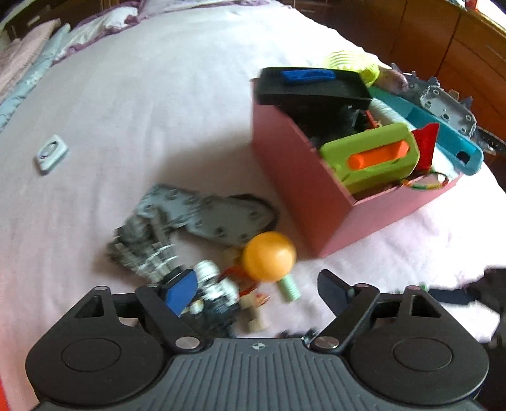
**If a line-scan sensor read this frame column by column starting from the left edge, which would it capture first, the orange ball or the grey shuttlecock?**
the grey shuttlecock

**Keeping the grey shuttlecock visible while masking the orange ball, from which side of the image should a card slide in: right or left?**
right

